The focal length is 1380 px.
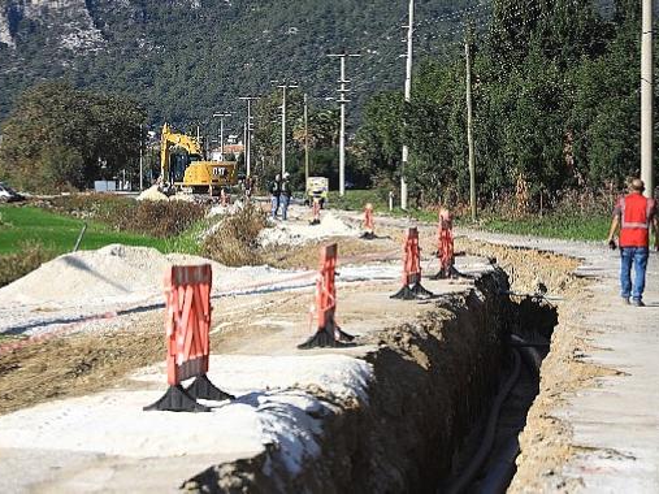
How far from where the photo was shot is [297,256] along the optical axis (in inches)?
1307

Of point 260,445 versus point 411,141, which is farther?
point 411,141

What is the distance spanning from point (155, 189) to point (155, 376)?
216 feet

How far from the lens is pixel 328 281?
12.7m

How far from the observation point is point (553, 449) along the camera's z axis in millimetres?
9005

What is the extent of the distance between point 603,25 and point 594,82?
10253mm

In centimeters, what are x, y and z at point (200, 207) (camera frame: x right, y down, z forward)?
(-509, -157, 5489)

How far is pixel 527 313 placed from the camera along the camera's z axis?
25031mm

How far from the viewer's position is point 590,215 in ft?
145

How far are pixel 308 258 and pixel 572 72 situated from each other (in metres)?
18.5

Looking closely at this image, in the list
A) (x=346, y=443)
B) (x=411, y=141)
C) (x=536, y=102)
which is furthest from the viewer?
(x=411, y=141)

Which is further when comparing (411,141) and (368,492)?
(411,141)

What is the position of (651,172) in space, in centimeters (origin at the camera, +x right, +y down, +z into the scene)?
(591, -137, 2528)

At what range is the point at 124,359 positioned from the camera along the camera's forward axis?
13.5 m

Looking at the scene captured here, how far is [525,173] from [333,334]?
35229mm

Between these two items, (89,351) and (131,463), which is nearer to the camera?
(131,463)

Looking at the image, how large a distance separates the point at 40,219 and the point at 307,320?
169ft

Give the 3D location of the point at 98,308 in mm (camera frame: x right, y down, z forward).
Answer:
(-3522, 940, 21148)

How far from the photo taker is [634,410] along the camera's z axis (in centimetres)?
1034

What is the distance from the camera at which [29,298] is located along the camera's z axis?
22957 millimetres

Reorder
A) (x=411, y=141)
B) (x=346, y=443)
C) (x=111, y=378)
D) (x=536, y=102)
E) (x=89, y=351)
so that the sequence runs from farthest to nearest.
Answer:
(x=411, y=141)
(x=536, y=102)
(x=89, y=351)
(x=111, y=378)
(x=346, y=443)

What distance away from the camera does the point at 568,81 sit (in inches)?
1853

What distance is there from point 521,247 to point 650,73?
790 cm
